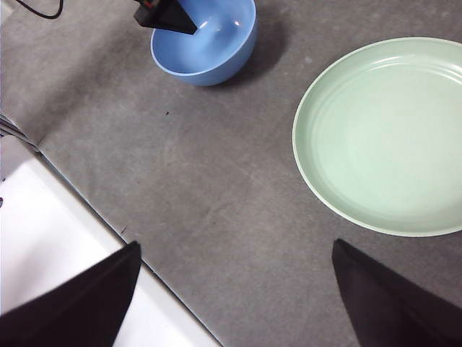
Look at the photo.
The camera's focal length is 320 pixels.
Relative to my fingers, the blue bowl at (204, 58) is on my left.
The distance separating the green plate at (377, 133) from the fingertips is 25.5cm.
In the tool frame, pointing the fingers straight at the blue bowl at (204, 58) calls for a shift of 4.3cm left and 5.7cm up.
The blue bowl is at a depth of 43.8cm.
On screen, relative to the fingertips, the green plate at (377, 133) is higher.
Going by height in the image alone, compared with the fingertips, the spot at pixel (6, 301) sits lower.
